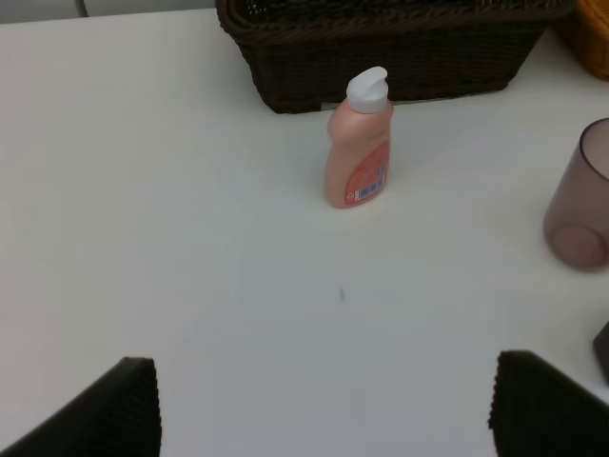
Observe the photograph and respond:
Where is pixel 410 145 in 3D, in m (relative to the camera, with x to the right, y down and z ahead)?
(0.094, -0.081, 0.541)

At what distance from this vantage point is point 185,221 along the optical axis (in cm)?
48.0

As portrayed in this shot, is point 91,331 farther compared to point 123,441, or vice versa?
point 91,331

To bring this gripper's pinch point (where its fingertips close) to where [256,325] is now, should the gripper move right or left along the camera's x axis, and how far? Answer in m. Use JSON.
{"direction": "left", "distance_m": 0.042}

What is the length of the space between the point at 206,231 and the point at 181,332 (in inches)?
3.67

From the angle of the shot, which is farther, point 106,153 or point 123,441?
point 106,153

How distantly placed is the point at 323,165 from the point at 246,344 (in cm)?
19.0

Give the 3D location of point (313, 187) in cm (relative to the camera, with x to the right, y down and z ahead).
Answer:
(0.3, -4.0, 50.7)

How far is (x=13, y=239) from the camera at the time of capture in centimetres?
46.6

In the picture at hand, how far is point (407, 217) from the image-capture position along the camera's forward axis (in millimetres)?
485

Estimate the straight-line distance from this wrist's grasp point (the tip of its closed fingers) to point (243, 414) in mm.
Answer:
274

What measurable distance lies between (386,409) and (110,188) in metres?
0.30

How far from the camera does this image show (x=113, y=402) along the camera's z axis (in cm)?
9.9

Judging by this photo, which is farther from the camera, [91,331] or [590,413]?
[91,331]

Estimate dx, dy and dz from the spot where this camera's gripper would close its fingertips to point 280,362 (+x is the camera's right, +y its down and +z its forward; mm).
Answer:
(-24, 61, 279)

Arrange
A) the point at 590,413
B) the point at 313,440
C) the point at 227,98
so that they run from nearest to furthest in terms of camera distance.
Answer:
the point at 590,413 → the point at 313,440 → the point at 227,98

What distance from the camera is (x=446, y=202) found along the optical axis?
496mm

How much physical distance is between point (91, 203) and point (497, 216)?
1.122 feet

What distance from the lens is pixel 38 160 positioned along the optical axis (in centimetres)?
52.2

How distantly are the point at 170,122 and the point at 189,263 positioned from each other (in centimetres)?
17.1

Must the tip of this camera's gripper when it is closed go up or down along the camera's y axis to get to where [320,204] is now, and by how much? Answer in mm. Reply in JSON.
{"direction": "up", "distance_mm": 54}

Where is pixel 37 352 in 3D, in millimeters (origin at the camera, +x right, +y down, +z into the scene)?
(-189, 84, 405)

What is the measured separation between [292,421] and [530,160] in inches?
12.64

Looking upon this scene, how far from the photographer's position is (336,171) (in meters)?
0.45

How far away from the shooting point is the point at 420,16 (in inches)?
18.08

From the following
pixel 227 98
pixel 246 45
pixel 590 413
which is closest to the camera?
pixel 590 413

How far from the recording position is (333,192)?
473mm
